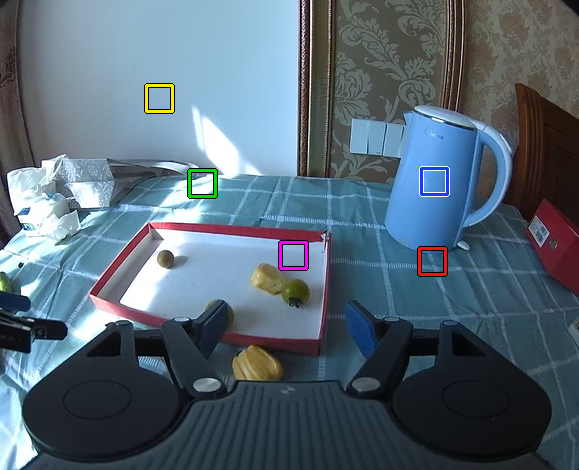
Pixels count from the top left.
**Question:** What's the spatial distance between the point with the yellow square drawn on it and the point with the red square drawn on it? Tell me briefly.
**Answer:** 83.9 cm

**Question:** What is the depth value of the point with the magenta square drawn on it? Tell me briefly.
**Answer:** I'd say 41.0 cm.

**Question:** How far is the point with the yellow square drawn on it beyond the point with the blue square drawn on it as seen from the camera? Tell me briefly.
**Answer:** by 31.8 cm

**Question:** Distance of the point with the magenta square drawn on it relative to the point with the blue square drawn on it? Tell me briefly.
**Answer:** About 24.8 cm.

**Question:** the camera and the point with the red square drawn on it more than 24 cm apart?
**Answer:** yep

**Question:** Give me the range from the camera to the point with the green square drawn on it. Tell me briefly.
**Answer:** The camera is 62.3 cm from the point with the green square drawn on it.

